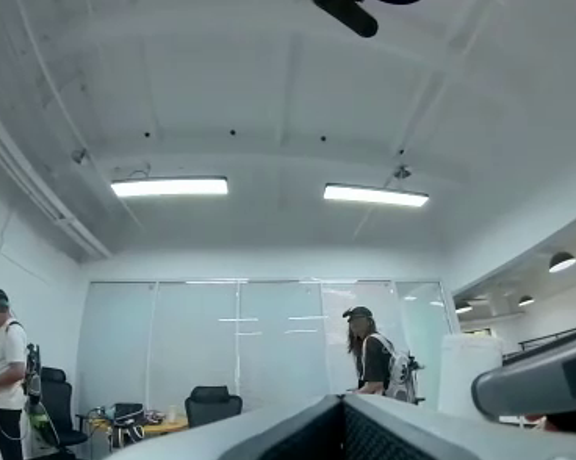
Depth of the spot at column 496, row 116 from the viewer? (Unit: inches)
Estimated at 87 inches.
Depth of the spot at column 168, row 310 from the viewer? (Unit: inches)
Estimated at 105 inches.
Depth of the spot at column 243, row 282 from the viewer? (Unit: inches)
Estimated at 115 inches.
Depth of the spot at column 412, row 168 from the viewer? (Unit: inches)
Estimated at 118 inches.
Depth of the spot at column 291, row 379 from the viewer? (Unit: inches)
Estimated at 91 inches.
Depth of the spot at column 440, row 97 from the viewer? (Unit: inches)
Estimated at 83 inches.
